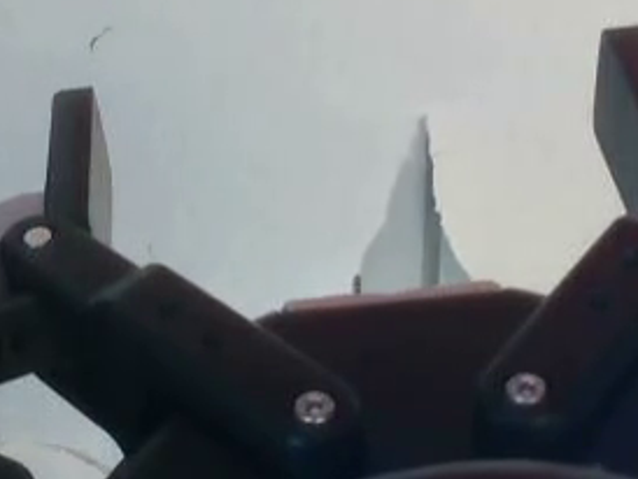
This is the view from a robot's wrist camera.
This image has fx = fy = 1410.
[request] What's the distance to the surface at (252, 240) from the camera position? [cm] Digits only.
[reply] 71.3
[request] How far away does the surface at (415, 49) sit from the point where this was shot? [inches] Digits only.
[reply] 25.3
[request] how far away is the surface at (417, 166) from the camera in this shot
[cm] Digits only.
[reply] 68.4
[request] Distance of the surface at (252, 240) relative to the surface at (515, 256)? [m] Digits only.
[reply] 0.131
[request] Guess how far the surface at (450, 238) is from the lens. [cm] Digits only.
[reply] 68.3
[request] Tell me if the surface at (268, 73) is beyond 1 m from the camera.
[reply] No.
